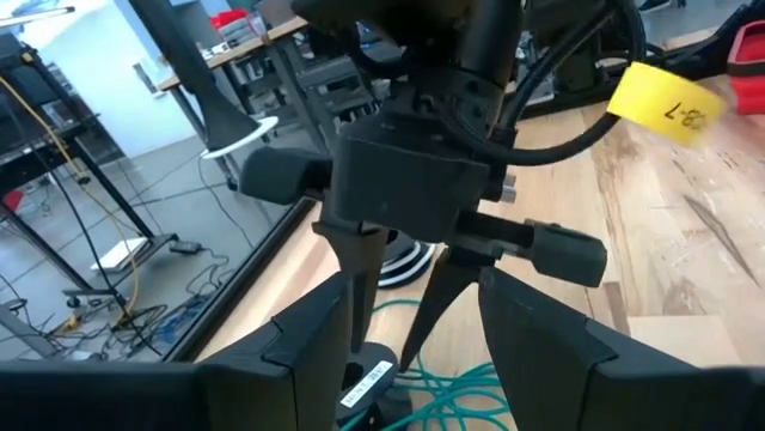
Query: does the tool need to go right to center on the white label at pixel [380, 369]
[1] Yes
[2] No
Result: [2]
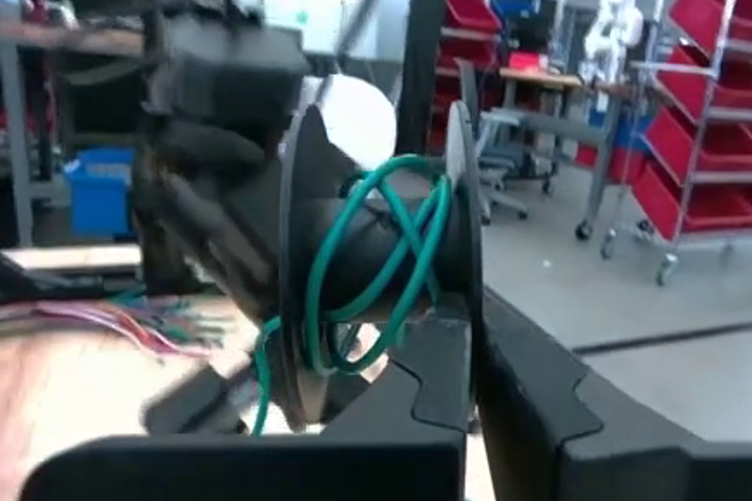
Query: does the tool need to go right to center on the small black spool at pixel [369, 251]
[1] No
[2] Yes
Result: [1]
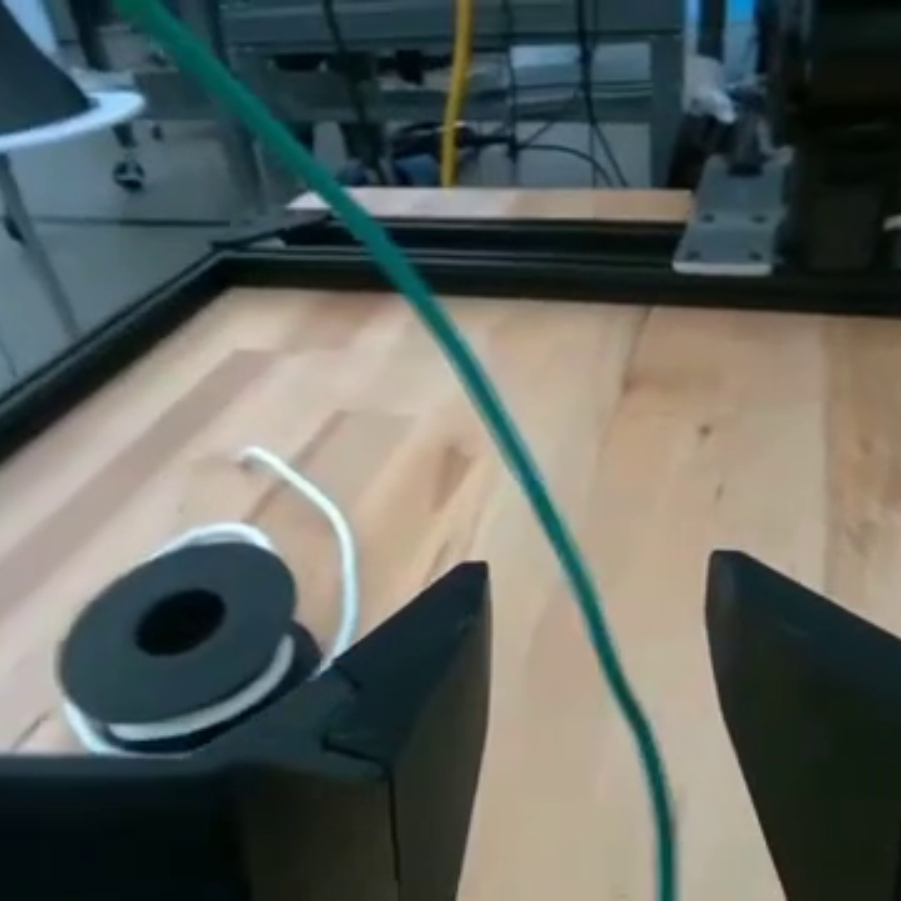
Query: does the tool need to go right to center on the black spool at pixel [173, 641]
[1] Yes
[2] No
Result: [2]
